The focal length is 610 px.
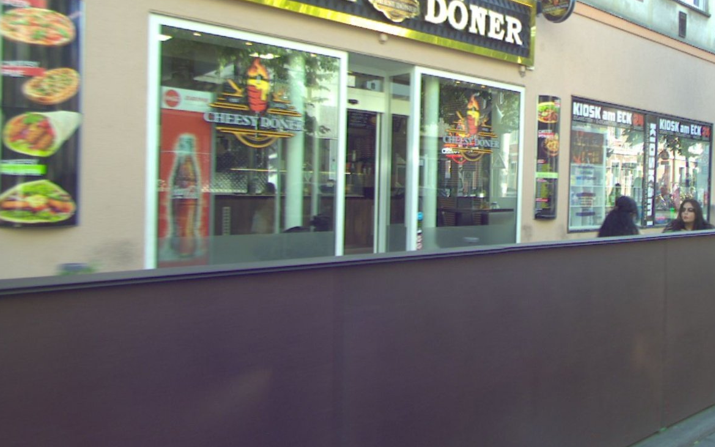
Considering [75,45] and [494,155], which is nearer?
[75,45]

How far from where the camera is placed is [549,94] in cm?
955

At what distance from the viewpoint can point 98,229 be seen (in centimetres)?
585

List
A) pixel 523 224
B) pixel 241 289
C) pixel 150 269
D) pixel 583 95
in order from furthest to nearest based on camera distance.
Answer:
pixel 583 95
pixel 523 224
pixel 241 289
pixel 150 269

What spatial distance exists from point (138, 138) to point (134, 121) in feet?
0.52

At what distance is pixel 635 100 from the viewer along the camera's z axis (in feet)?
37.0

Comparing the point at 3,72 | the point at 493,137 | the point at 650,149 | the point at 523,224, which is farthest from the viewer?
the point at 650,149

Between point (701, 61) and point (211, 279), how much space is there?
38.9ft

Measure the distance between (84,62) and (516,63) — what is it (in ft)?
20.0

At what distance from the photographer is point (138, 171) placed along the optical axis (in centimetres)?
601

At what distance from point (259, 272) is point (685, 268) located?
4.41m

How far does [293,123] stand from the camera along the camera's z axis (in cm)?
690

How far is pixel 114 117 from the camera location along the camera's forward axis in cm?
584

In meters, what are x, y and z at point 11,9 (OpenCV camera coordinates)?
(-2.86, -1.72, 5.23)

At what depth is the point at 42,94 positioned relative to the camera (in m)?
5.35

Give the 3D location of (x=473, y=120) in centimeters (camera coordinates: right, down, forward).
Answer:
(170, -145, 868)

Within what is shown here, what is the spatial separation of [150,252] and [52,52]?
6.35 feet

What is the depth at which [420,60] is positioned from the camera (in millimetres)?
8008

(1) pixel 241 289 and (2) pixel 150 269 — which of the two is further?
(1) pixel 241 289

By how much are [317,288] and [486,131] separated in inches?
137

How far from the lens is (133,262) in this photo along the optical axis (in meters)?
6.04

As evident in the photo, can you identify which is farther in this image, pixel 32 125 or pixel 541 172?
pixel 541 172

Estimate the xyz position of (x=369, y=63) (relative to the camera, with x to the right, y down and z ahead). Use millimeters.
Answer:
(176, -2120, 8300)
